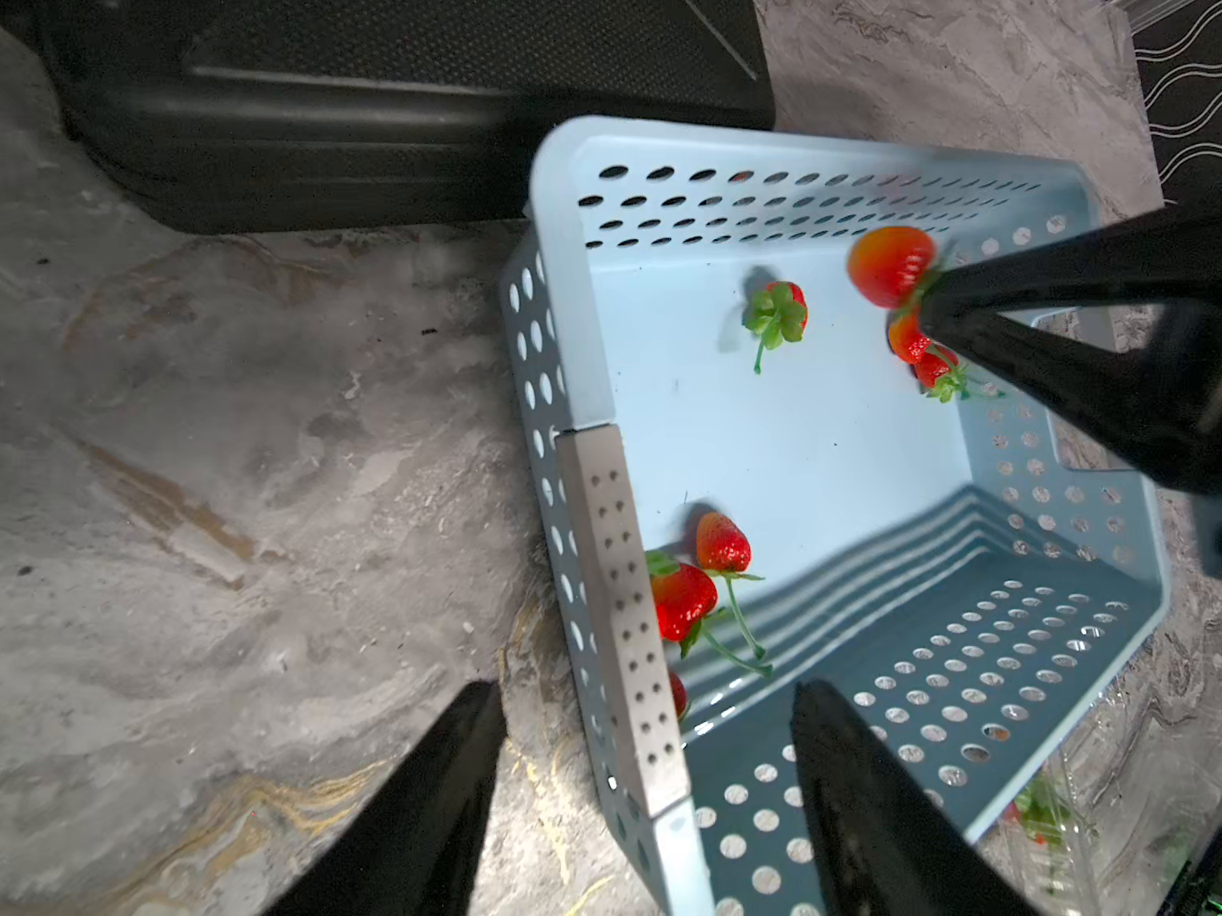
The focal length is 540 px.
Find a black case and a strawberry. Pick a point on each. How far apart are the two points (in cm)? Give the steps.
Black case: at (294, 90), depth ≈ 11.1 cm
Strawberry: at (779, 310), depth ≈ 24.1 cm
Difference across the image ≈ 13.1 cm
Depth difference = 24.1 - 11.1 = 13.0 cm
Distance = √(difference across the image² + depth difference²) = √(13.1² + 13.0²) = 18.5 cm
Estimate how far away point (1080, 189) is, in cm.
26.0
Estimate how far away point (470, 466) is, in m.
0.182
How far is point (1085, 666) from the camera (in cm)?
22.9
